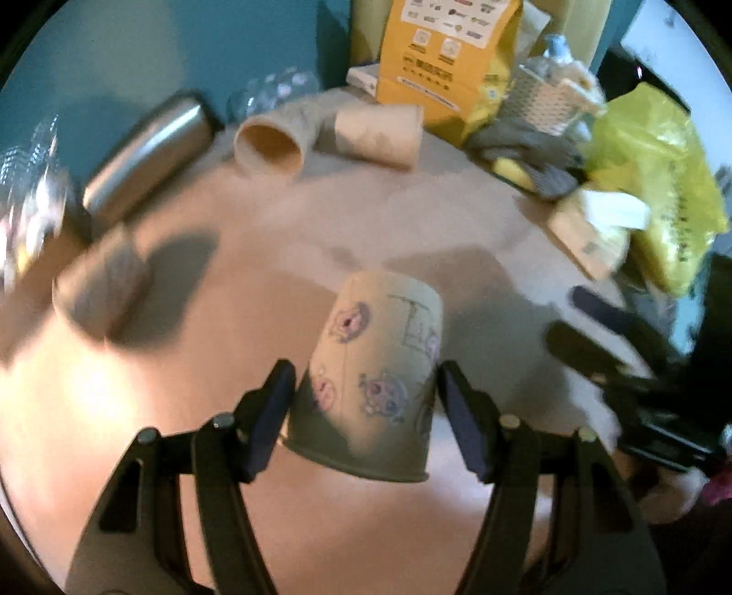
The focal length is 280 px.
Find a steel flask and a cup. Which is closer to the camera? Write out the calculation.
Steel flask: at (146, 155), depth ~ 18.9 cm
Cup: at (375, 385), depth ~ 8.9 cm
Compare the depths: 8.9 < 18.9
Answer: cup
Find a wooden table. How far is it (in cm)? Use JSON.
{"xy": [284, 238], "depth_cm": 22.8}
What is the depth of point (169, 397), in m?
0.162
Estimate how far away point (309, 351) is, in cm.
19.1
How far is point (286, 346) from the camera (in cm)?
19.1
